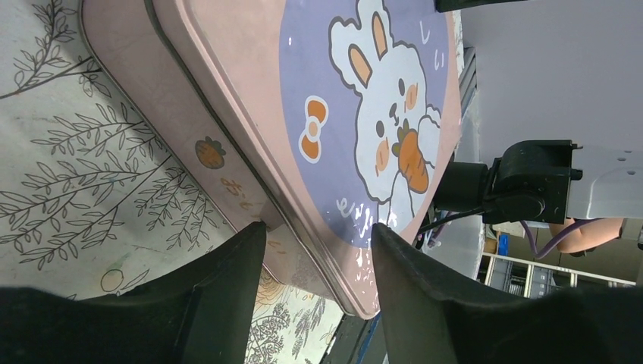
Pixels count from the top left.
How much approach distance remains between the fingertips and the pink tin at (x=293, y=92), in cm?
1.7
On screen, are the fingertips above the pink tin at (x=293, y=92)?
no
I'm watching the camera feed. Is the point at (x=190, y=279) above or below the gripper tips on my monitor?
below
